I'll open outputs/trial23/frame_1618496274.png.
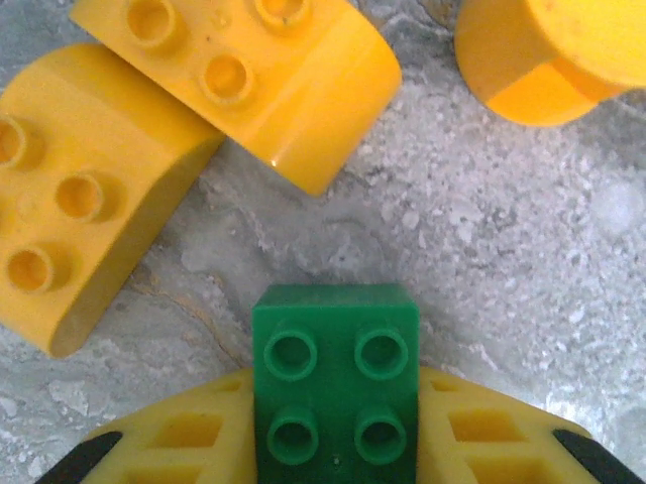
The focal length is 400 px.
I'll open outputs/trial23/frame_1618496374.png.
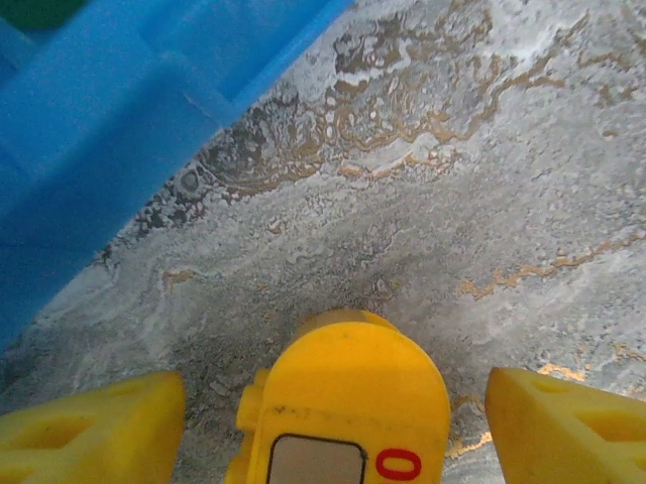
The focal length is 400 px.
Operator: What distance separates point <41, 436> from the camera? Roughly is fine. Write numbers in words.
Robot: seven centimetres
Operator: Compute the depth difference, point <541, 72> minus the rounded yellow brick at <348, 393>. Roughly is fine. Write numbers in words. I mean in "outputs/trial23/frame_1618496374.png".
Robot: four centimetres
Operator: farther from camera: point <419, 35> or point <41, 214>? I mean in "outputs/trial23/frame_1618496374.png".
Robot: point <419, 35>
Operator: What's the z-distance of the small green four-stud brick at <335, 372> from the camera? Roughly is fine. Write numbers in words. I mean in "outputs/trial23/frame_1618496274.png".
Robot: seven centimetres
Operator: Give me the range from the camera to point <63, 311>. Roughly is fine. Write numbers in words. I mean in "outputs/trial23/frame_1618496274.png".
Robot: seven centimetres
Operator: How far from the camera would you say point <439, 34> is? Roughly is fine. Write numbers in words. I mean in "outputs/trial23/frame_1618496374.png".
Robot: twelve centimetres
